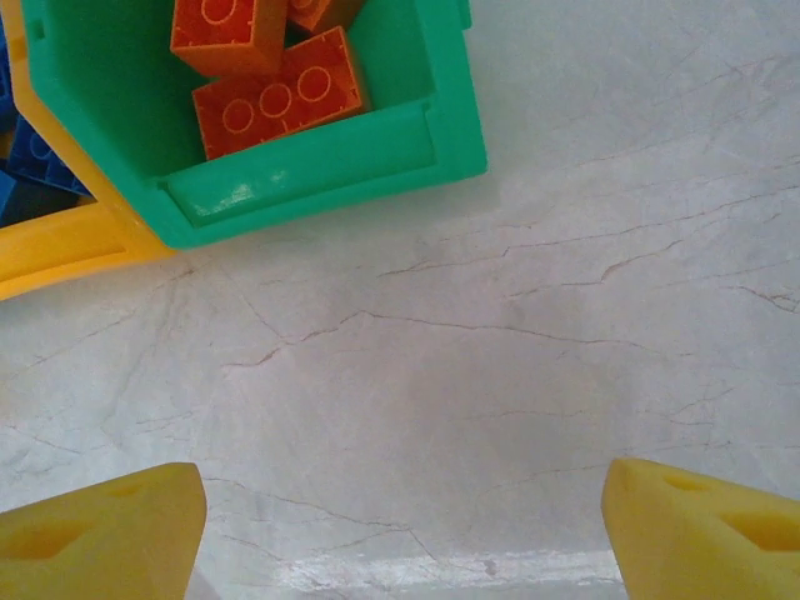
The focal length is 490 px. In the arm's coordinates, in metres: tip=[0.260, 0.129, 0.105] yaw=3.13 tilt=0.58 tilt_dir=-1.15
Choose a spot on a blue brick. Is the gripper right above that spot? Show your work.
Blue brick: at (34, 161)
Where the gripper would land: (468, 410)
Error right in the picture ≈ -0.184 m
Error up in the picture ≈ 0.105 m
Picture right, in the arm's axes = (cos(yaw), sin(yaw)) = (cos(3.13), sin(3.13)) = (-1.000, 0.012)
Picture up, in the arm's axes = (-sin(yaw), cos(yaw)) = (-0.012, -1.000)
Move = error right × picture right + error up × picture up = -0.184 × (-1.000, 0.012) + 0.105 × (-0.012, -1.000) = (0.183, -0.107) m
New position = tip + move = (0.260, 0.129) + (0.183, -0.107) = (0.443, 0.022) m
Length of the move = √(0.183² + (-0.107)²) = 0.212 m
Lined up (within 0.02 m)? 0.212 ≥ 0.02, so no
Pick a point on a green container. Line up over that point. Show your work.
Green container: at (106, 74)
Where the gripper would land: (468, 410)
Error right in the picture ≈ -0.103 m
Error up in the picture ≈ 0.112 m
Picture right, in the arm's axes = (cos(yaw), sin(yaw)) = (cos(3.13), sin(3.13)) = (-1.000, 0.012)
Picture up, in the arm's axes = (-sin(yaw), cos(yaw)) = (-0.012, -1.000)
Move = error right × picture right + error up × picture up = -0.103 × (-1.000, 0.012) + 0.112 × (-0.012, -1.000) = (0.102, -0.113) m
New position = tip + move = (0.260, 0.129) + (0.102, -0.113) = (0.362, 0.016) m
Length of the move = √(0.102² + (-0.113)²) = 0.152 m
Already lined up (within 0.02 m)? 0.152 ≥ 0.02, so no
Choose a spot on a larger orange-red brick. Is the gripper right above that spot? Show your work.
Larger orange-red brick: at (318, 88)
Where the gripper would land: (468, 410)
Error right in the picture ≈ -0.048 m
Error up in the picture ≈ 0.118 m
Picture right, in the arm's axes = (cos(yaw), sin(yaw)) = (cos(3.13), sin(3.13)) = (-1.000, 0.012)
Picture up, in the arm's axes = (-sin(yaw), cos(yaw)) = (-0.012, -1.000)
Move = error right × picture right + error up × picture up = -0.048 × (-1.000, 0.012) + 0.118 × (-0.012, -1.000) = (0.047, -0.119) m
New position = tip + move = (0.260, 0.129) + (0.047, -0.119) = (0.307, 0.010) m
Length of the move = √(0.047² + (-0.119)²) = 0.128 m
Lined up (within 0.02 m)? 0.128 ≥ 0.02, so no
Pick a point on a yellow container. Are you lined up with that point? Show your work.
Yellow container: at (95, 236)
Where the gripper would land: (468, 410)
Error right in the picture ≈ -0.134 m
Error up in the picture ≈ 0.066 m
Picture right, in the arm's axes = (cos(yaw), sin(yaw)) = (cos(3.13), sin(3.13)) = (-1.000, 0.012)
Picture up, in the arm's axes = (-sin(yaw), cos(yaw)) = (-0.012, -1.000)
Move = error right × picture right + error up × picture up = -0.134 × (-1.000, 0.012) + 0.066 × (-0.012, -1.000) = (0.133, -0.068) m
New position = tip + move = (0.260, 0.129) + (0.133, -0.068) = (0.393, 0.061) m
Length of the move = √(0.133² + (-0.068)²) = 0.149 m
Lined up (within 0.02 m)? 0.149 ≥ 0.02, so no
